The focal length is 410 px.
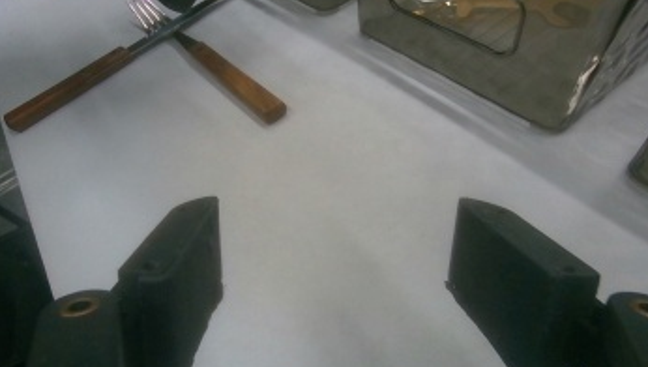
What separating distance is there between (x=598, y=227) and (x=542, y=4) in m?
0.098

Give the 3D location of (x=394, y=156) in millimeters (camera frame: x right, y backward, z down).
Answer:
(37, -218, -14)

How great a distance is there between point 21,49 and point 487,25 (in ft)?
1.215

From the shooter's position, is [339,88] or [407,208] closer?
[407,208]

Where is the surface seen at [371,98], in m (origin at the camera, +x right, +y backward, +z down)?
(0.028, -0.247, -0.051)

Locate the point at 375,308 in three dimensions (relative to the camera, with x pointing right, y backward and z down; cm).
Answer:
(2.1, -16.8, 5.2)

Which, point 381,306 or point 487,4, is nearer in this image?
point 381,306

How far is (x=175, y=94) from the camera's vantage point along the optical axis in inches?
10.74

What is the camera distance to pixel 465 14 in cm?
27.6

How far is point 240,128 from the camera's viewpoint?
24.4 centimetres

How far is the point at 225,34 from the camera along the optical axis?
0.311 meters

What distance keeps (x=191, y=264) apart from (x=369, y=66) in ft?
0.711

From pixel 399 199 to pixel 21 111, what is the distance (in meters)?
0.263

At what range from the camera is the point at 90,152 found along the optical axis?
247 mm

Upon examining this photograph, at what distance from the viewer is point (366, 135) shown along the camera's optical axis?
0.229 m

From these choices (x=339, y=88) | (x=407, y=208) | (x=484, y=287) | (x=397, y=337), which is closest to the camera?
(x=484, y=287)

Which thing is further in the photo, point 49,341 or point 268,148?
point 268,148

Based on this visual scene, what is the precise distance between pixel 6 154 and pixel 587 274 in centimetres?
153.0

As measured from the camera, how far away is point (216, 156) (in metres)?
0.233

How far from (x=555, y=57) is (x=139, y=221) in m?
0.214

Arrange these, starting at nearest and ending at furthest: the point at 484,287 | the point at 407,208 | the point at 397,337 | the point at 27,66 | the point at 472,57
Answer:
the point at 484,287 < the point at 397,337 < the point at 407,208 < the point at 472,57 < the point at 27,66

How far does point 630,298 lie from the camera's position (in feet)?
0.220

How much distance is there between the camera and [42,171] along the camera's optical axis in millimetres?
241
